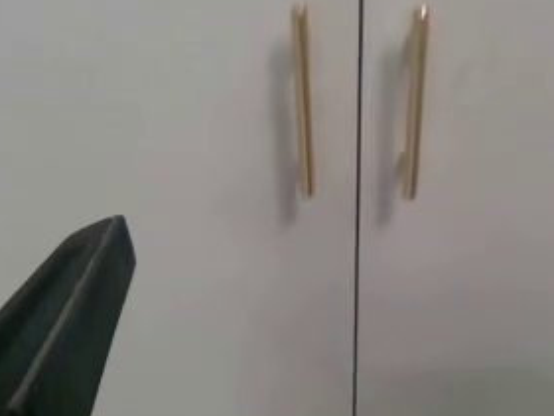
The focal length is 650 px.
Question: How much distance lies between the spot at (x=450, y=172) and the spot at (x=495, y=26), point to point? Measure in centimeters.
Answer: 12.2 cm.

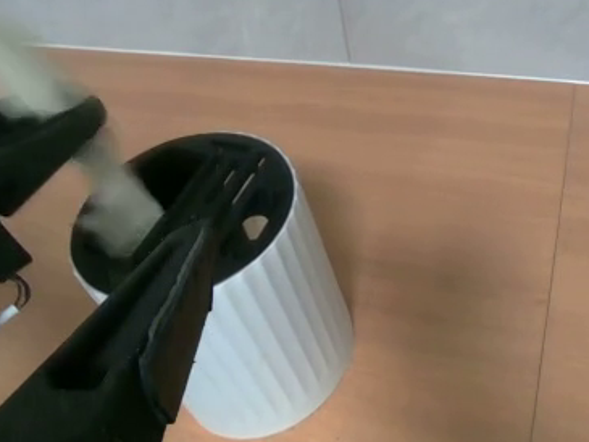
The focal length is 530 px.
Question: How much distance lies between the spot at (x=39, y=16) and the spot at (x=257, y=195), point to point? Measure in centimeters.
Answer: 78.5 cm.

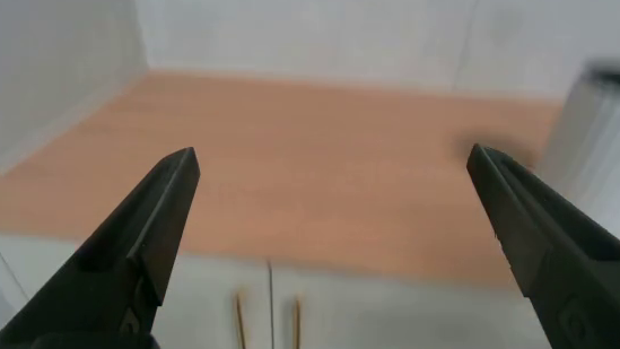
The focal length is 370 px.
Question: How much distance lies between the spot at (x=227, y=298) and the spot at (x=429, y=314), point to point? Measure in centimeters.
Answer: 27.6 cm.

